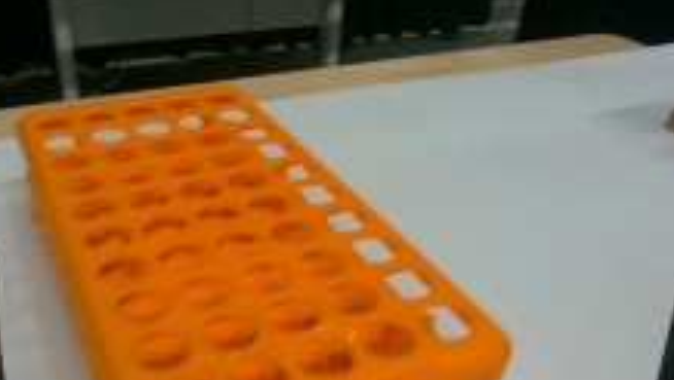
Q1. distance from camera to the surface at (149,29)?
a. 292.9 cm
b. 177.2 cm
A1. b

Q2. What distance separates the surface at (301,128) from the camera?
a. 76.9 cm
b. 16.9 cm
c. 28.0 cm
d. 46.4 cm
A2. d

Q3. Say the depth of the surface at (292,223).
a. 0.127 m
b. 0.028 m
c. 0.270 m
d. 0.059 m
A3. c

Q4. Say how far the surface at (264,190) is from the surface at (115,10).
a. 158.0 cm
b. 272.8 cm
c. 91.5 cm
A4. a

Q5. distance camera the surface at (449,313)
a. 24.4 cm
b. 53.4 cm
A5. a

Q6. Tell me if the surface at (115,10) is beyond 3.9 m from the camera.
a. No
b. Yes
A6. a

